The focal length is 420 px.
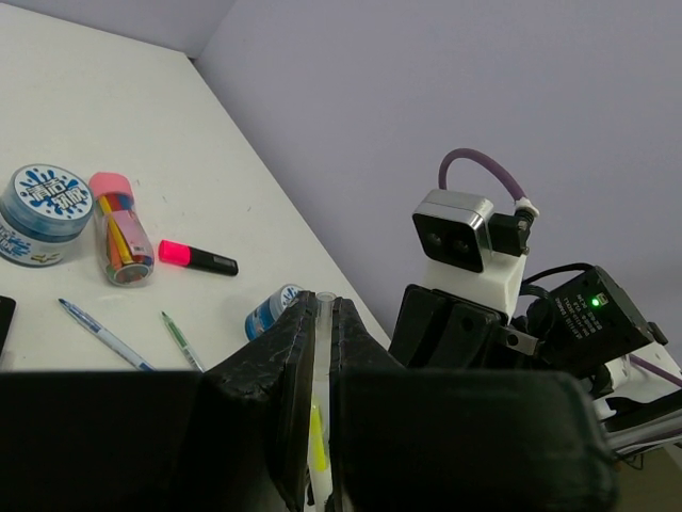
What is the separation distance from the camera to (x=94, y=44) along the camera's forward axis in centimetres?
62.5

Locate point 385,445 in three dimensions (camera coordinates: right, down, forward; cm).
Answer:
(0.3, 1.4, 3.1)

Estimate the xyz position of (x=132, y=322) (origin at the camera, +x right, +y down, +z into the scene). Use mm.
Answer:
(-207, 62, 414)

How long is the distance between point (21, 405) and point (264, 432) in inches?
0.99

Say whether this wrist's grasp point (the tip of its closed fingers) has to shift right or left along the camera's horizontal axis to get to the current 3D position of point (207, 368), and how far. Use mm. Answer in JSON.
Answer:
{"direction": "left", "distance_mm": 137}

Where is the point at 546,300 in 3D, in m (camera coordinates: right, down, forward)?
(0.137, 0.027, 0.278)

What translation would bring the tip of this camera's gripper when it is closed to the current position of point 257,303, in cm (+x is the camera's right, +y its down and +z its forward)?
(-10.5, 4.1, 40.7)

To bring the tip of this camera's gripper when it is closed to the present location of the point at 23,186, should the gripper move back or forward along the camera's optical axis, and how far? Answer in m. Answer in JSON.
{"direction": "forward", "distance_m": 0.189}

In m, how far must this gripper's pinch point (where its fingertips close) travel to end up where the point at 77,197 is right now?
0.322

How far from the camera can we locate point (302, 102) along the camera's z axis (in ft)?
2.508

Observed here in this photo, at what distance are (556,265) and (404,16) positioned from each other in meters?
0.458

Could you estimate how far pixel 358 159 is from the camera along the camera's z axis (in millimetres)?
741

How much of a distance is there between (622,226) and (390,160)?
363mm

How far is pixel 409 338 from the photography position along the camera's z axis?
0.233 m

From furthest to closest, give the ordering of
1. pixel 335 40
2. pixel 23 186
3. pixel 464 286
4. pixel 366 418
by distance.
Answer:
pixel 335 40 > pixel 23 186 > pixel 464 286 > pixel 366 418

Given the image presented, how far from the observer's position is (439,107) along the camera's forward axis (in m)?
0.665

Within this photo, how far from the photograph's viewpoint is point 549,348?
0.272 m

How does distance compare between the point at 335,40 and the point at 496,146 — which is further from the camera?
the point at 335,40

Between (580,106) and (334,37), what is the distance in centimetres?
40.7

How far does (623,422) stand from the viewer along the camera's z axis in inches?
19.42

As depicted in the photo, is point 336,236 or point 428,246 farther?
point 336,236

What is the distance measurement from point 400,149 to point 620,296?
0.496 m

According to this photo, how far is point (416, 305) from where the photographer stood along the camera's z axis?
0.785ft

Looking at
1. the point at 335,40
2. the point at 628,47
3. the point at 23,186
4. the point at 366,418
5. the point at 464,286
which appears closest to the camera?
the point at 366,418

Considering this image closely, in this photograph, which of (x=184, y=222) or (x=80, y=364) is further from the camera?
(x=184, y=222)

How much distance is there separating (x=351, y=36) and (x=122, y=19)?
1.217 ft

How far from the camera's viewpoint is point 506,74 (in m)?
0.615
